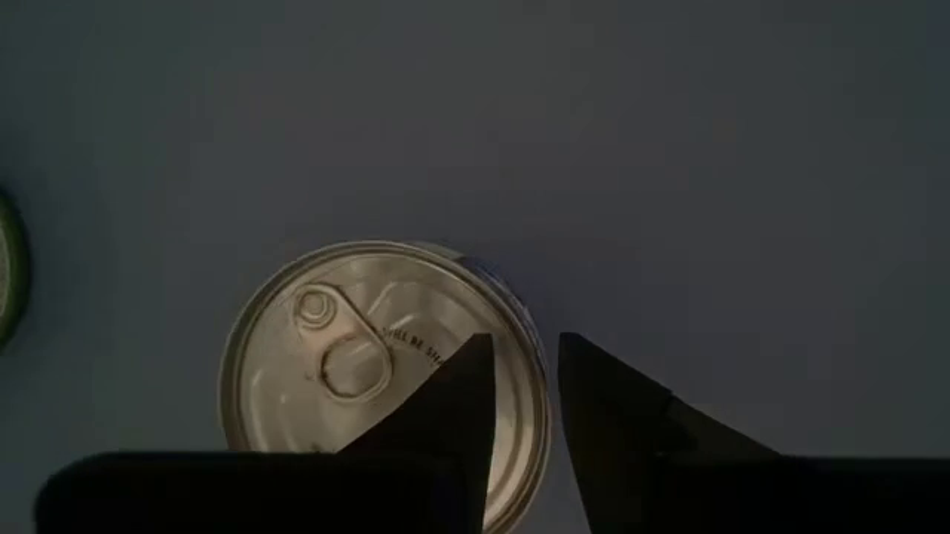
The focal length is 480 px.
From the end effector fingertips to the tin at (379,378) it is 33 millimetres.
